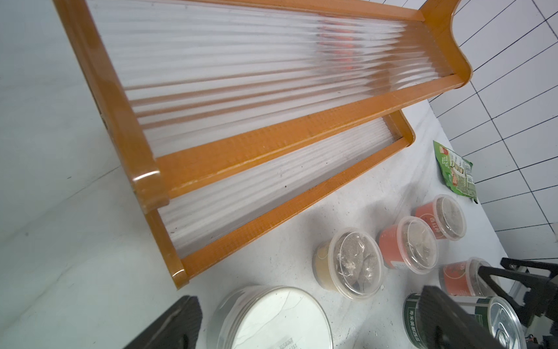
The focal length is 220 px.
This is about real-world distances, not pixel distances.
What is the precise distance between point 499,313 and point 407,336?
0.127 m

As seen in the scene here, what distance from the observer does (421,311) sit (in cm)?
8.6

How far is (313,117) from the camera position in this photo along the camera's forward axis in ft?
0.556

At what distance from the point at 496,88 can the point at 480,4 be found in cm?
20.5

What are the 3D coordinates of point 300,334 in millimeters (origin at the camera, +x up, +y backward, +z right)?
(-115, -167, 17)

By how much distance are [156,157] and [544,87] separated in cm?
78.4

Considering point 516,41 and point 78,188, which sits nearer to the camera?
point 78,188

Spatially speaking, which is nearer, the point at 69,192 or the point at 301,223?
the point at 69,192

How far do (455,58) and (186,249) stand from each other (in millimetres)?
453

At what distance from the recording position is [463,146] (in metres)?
0.624

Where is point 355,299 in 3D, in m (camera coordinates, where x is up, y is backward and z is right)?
(-0.132, -0.241, 0.087)

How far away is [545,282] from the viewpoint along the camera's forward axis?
262 mm

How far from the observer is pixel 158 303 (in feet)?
0.723

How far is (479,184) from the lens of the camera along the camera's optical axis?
607 mm

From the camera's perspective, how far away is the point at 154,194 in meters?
0.102

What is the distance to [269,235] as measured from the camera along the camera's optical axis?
286mm

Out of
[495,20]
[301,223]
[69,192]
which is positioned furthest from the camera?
[495,20]

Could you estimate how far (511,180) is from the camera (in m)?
0.546

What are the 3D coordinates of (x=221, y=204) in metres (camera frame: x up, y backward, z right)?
(-0.035, -0.273, -0.067)

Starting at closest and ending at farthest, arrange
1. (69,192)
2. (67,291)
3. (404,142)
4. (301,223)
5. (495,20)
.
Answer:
(67,291) < (69,192) < (301,223) < (404,142) < (495,20)

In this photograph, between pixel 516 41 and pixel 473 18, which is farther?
pixel 473 18

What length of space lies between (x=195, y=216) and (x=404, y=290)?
0.341 meters

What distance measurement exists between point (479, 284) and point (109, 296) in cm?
49.4
